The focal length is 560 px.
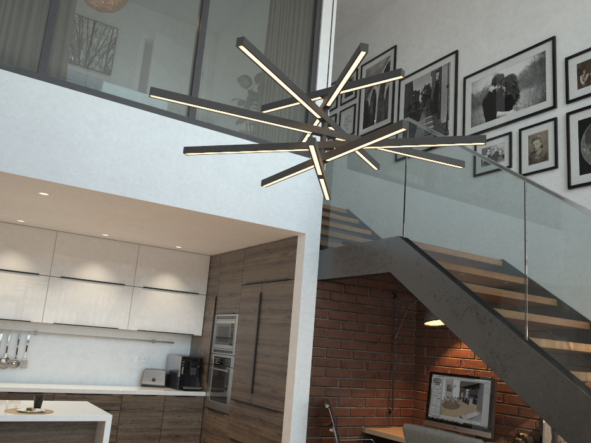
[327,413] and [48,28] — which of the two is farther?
[327,413]

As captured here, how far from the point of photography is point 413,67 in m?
6.27

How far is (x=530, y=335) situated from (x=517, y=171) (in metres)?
2.09

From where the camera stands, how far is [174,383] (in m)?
6.23

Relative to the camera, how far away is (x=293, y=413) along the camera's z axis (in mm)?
4654

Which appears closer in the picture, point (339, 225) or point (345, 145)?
point (345, 145)

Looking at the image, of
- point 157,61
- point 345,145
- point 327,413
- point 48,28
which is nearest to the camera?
point 345,145

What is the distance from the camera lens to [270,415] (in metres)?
4.92

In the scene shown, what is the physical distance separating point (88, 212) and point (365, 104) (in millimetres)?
3620

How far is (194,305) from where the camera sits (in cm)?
652

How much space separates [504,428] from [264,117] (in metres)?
3.73

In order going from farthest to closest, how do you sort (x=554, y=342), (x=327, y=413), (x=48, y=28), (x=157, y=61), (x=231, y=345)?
(x=231, y=345) > (x=327, y=413) > (x=157, y=61) > (x=48, y=28) > (x=554, y=342)

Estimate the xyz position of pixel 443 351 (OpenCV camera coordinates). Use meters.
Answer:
(1.37, 1.20, 5.15)

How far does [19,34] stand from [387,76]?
3221mm

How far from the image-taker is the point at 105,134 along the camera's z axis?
4164 mm

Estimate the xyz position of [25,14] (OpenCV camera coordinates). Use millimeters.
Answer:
(-1920, -1474, 4037)

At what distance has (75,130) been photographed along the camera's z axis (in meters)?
4.05

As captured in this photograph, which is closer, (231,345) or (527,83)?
(527,83)

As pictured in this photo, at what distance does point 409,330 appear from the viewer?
17.9 feet

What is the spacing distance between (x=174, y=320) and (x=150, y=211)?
84.3 inches

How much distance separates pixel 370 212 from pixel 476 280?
1.26 meters

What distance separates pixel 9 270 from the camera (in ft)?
18.2

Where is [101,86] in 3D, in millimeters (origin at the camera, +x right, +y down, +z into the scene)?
(-1458, -1011, 4249)
